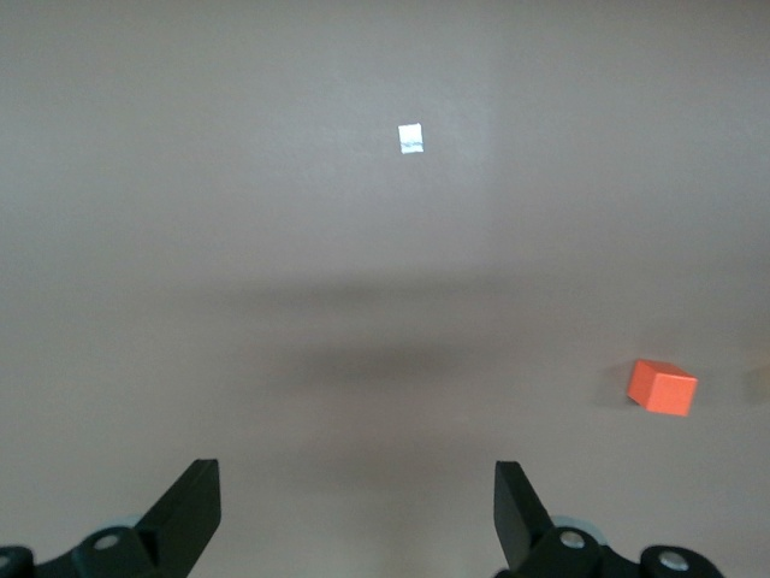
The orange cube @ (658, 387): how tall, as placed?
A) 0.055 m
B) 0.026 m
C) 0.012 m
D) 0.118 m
A)
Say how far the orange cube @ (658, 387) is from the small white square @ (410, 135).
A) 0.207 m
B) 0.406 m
B)
